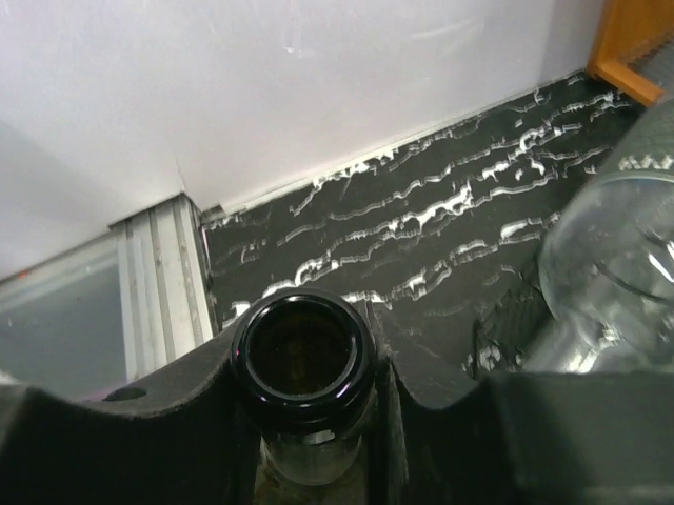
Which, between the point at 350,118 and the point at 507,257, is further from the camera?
the point at 350,118

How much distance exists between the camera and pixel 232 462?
0.315ft

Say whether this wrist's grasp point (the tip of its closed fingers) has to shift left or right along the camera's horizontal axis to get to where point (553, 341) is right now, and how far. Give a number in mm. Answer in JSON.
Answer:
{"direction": "right", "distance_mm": 101}

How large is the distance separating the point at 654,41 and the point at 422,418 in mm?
590

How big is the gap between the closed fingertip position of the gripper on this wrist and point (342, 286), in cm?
27.5

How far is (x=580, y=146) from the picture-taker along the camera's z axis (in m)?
0.444

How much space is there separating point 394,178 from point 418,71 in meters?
0.119

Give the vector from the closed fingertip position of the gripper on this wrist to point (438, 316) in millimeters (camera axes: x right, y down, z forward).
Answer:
(93, 35, 239)

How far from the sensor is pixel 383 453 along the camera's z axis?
0.089 metres

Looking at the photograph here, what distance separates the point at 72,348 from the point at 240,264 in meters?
0.191

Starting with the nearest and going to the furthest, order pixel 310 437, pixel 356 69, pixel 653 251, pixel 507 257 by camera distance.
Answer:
pixel 310 437 → pixel 653 251 → pixel 507 257 → pixel 356 69

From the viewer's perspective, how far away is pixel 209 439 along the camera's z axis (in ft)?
0.261

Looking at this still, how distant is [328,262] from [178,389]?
0.366m

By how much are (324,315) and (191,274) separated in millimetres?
393

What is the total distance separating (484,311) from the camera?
0.381 meters

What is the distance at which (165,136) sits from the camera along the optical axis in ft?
1.492

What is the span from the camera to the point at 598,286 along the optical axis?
196 millimetres

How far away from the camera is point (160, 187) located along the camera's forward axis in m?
0.504

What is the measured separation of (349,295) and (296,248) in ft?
0.259

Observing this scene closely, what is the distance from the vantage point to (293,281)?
441 millimetres

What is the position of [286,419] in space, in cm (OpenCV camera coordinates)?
(-1.1, 3.6, 9.7)

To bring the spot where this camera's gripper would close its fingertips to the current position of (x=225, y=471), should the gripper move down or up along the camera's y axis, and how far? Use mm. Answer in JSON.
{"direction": "down", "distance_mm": 25}

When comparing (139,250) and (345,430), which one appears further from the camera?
(139,250)

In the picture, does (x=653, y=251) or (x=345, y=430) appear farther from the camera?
(x=653, y=251)

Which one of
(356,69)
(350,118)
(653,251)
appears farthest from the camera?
(350,118)

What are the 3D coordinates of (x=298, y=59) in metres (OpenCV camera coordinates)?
(-0.036, -0.182, 0.432)

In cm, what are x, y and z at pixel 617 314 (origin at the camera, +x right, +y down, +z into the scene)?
(11.9, 2.6, 19.1)
